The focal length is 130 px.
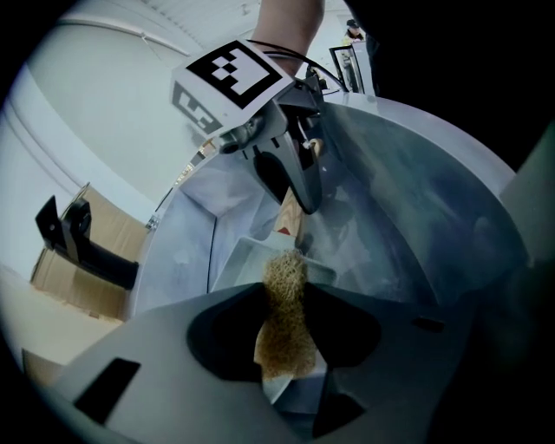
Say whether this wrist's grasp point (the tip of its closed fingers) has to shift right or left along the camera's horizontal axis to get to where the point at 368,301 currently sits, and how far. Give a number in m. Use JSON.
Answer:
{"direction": "right", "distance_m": 0.038}

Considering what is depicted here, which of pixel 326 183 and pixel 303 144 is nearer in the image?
pixel 303 144

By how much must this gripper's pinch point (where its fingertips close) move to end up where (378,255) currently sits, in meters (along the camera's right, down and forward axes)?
(0.105, -0.013, 0.016)

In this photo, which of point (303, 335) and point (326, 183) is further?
point (326, 183)

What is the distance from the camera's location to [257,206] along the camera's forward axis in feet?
0.92

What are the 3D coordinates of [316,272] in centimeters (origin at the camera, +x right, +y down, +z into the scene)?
(4.6, 6.4, 14.9)

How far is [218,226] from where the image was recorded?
1.075 ft

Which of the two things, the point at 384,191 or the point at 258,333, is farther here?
the point at 384,191

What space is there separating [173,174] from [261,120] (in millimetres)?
839

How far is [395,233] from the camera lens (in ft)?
0.41

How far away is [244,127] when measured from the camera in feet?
0.34

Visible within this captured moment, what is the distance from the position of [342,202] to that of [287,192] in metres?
0.08

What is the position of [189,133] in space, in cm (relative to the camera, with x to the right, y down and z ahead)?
(-80.0, -77.9, 90.2)

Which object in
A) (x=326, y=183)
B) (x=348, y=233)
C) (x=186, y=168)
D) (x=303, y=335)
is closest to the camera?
(x=303, y=335)

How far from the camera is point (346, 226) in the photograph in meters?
0.16

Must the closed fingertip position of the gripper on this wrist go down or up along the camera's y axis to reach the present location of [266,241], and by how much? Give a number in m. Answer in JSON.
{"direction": "up", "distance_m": 0.025}

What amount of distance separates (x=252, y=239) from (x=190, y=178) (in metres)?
0.21

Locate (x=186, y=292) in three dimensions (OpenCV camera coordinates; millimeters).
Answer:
(-164, 128, 185)

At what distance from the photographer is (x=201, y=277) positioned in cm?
22.9

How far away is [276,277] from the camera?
10.2 cm

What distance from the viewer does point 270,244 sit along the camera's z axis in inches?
6.55

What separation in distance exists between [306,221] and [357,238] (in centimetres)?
7.7

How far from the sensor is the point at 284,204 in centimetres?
17.6

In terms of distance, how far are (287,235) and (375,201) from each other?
0.428 feet

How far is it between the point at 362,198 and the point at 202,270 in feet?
1.04

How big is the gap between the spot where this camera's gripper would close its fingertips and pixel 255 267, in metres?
0.11

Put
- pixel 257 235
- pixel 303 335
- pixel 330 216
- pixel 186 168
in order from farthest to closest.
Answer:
1. pixel 186 168
2. pixel 257 235
3. pixel 330 216
4. pixel 303 335
